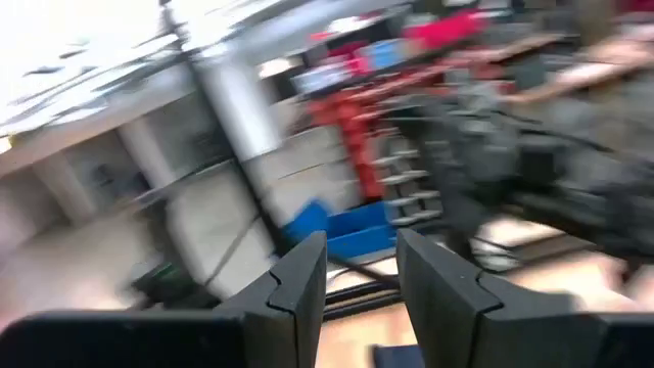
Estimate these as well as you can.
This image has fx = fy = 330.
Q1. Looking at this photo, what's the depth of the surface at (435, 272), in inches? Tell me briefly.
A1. Somewhere near 2.9 inches.

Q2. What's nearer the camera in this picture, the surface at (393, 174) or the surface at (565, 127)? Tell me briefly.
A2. Should be the surface at (393, 174).

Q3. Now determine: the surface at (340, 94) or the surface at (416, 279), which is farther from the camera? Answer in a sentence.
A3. The surface at (340, 94) sits farther back.

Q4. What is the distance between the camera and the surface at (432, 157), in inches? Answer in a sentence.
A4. The surface at (432, 157) sits about 24.4 inches away.

